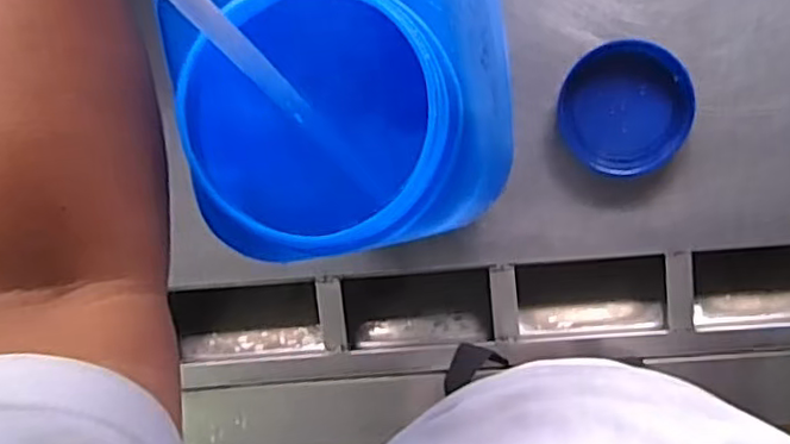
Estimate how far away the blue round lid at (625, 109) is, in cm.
71.6
